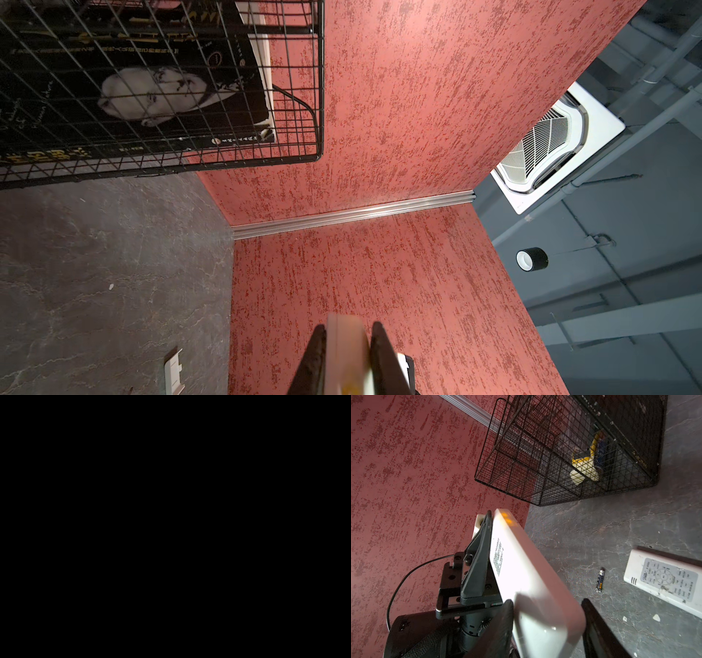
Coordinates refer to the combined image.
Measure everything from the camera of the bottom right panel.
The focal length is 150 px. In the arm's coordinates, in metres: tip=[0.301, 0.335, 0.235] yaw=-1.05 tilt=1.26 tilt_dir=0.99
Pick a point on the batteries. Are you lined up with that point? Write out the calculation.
Batteries: pixel (600, 579)
Where the gripper would land if lowered straight down: (542, 607)
Error right in the image ≈ -0.099 m (as if seen from straight overhead; perspective puts the point's pixel right of the landing spot)
Error up in the image ≈ 0.055 m
Image right, in the arm's axes = (cos(yaw), sin(yaw)) = (cos(-1.05), sin(-1.05)) = (0.498, -0.867)
Image up, in the arm's axes = (-sin(yaw), cos(yaw)) = (0.867, 0.498)
Move = error right * image right + error up * image up = -0.099 * (0.498, -0.867) + 0.055 * (0.867, 0.498) = (-0.002, 0.113) m
New position = tip + move = (0.301, 0.335) + (-0.002, 0.113) = (0.299, 0.448) m
Length of the move = sqrt((-0.002)^2 + 0.113^2) = 0.113 m
Lined up (within 0.02 m)? 0.113 >= 0.02, so no
